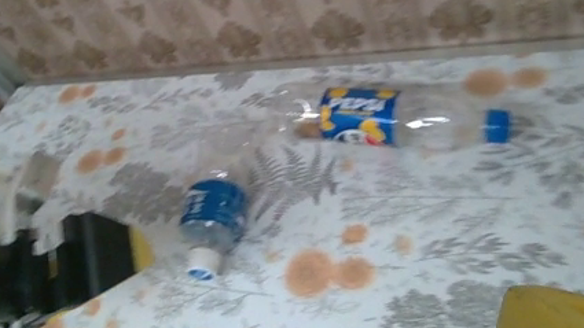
Vertical direction in the photo, the blue Pepsi label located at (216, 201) to the white cap located at (204, 260): down.
In image coordinates, the gripper lies on the following side of the white cap located at (204, 260): right.
